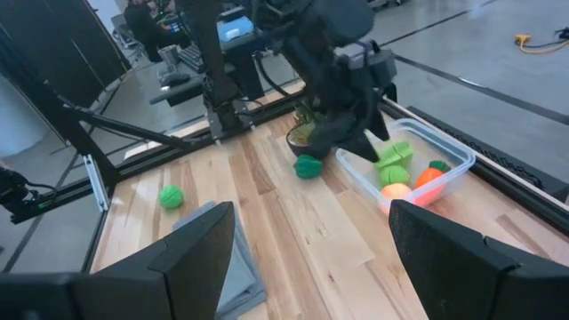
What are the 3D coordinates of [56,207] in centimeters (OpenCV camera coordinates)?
(-63.4, 12.8, 78.8)

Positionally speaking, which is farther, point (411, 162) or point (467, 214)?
point (411, 162)

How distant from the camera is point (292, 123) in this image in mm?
796

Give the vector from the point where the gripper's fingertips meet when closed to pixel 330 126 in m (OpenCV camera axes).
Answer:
(0.044, -0.061, 0.246)

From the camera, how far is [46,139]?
378.1 centimetres

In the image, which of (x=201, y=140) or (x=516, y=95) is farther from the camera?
(x=516, y=95)

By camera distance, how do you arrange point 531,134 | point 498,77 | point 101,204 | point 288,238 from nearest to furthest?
point 288,238
point 101,204
point 531,134
point 498,77

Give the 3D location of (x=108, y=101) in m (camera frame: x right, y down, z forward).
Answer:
(-2.689, -0.901, 4.348)

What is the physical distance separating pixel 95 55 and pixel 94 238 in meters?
4.962

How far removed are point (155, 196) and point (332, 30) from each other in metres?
0.586

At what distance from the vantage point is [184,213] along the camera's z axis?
62.1cm

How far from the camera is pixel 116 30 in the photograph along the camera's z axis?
16.137 feet

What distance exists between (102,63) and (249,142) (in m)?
5.010

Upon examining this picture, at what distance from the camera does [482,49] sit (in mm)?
2670

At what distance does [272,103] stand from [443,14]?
3.814 m

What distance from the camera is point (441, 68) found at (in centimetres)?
260.6

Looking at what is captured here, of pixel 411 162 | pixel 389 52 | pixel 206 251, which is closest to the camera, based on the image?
pixel 206 251

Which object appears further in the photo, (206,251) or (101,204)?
(101,204)

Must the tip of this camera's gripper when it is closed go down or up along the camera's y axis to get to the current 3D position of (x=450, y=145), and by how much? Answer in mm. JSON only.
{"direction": "up", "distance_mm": 45}

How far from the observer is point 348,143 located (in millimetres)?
395

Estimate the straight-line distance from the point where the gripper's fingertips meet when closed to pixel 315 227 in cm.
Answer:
40.2

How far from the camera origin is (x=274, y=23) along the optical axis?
1.180 ft

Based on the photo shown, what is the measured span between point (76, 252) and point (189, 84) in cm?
163.2

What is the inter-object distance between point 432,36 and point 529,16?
905mm

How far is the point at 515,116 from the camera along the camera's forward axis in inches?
72.98

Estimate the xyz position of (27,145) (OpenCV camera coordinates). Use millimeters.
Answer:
(-3178, -194, 3506)

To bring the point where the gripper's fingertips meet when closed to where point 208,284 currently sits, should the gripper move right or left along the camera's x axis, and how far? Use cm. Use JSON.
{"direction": "left", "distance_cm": 3.2}
